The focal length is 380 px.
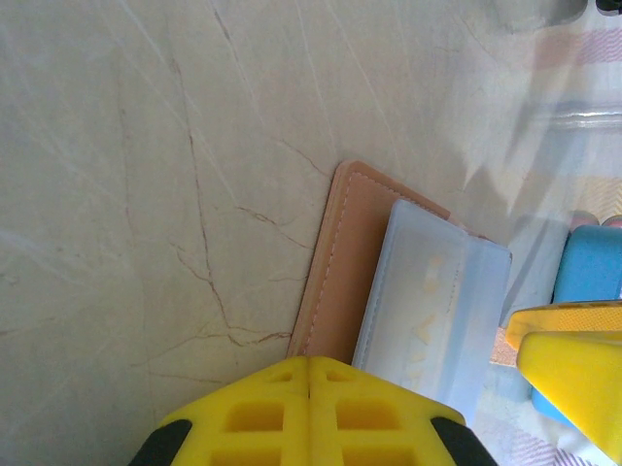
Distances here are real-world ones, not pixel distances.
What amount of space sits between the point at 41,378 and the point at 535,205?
0.900ft

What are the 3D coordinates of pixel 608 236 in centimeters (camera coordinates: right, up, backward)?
(27.1, -0.2, -33.7)

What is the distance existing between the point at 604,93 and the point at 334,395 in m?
0.473

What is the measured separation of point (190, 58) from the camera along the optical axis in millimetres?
63

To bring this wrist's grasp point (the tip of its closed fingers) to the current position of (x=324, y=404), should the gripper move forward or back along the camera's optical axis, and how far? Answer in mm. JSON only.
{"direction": "back", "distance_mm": 25}

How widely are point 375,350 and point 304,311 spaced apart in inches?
0.90

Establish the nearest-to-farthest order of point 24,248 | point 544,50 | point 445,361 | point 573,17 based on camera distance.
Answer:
1. point 24,248
2. point 445,361
3. point 544,50
4. point 573,17

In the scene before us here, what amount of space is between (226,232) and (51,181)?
0.101 feet

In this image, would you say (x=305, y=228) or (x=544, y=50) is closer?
(x=305, y=228)

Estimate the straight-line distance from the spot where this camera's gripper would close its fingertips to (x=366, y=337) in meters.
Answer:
0.018

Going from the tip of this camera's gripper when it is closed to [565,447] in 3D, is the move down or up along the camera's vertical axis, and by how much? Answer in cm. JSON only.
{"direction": "down", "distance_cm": 34.9}

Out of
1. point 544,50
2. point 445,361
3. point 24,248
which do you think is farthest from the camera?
point 544,50

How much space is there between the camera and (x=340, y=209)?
0.095 metres

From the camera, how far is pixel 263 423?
72 mm

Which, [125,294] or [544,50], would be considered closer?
[125,294]

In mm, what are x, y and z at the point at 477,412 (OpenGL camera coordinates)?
(105, -109, -231)

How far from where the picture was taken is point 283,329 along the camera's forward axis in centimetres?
9.1

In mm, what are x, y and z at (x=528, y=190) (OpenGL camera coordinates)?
(136, 27, -231)

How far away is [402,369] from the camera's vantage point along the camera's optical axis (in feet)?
0.370

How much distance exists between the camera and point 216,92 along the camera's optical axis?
6.8cm

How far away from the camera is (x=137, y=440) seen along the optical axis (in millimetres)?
68

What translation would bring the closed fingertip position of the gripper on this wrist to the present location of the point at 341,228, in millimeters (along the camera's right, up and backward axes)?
(8, 37, -3)

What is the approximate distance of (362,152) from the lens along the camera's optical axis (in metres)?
0.102

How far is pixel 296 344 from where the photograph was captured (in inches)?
3.66

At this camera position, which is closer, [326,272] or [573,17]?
[326,272]
